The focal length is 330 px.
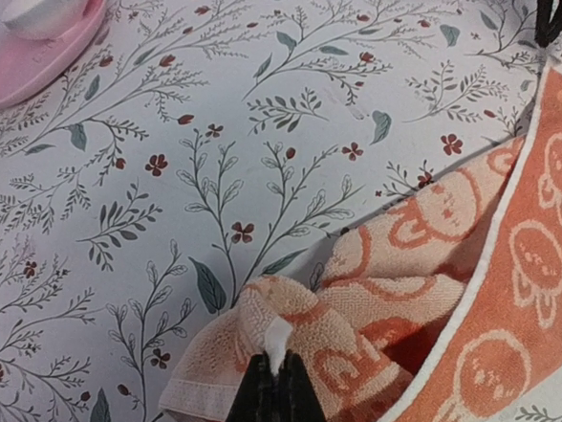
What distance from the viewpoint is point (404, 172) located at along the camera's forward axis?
0.614 feet

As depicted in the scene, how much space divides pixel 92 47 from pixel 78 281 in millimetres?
247

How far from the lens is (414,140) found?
7.67 inches

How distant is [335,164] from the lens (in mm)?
194

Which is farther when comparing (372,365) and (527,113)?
(527,113)

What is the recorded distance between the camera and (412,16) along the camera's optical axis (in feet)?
0.788

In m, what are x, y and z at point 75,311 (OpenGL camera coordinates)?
(-0.133, -0.066, -0.176)

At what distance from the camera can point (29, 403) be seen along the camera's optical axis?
0.153m

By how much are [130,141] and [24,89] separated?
0.148 meters

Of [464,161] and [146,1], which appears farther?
[146,1]

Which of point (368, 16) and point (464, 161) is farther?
point (368, 16)

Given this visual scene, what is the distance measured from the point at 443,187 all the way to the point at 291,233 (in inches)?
3.62

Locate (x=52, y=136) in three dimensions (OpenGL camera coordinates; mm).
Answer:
(-202, 65, -234)

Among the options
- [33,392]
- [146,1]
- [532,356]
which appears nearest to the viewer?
[532,356]

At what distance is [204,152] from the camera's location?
0.679 ft

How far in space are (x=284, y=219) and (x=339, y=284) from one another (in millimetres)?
57

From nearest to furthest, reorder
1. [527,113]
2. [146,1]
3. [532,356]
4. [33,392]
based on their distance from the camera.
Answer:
[532,356] < [33,392] < [527,113] < [146,1]

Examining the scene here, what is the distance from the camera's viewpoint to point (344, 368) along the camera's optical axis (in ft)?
0.405

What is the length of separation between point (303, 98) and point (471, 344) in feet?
0.594

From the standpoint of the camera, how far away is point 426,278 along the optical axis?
139mm

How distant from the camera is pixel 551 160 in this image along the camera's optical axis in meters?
0.167

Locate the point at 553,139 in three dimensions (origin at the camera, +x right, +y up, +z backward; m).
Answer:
(0.191, 0.048, -0.169)

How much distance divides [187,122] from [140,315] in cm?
13.3
